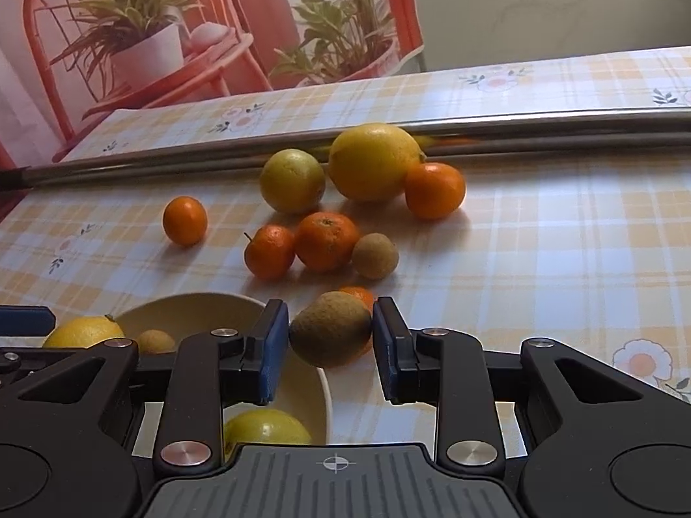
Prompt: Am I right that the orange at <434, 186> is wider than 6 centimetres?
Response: nope

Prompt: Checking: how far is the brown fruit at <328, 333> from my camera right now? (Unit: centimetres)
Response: about 13.7 centimetres

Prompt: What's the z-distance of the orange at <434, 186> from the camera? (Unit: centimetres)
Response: about 29.2 centimetres

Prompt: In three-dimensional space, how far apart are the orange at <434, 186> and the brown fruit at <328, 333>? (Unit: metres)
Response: about 0.173 metres

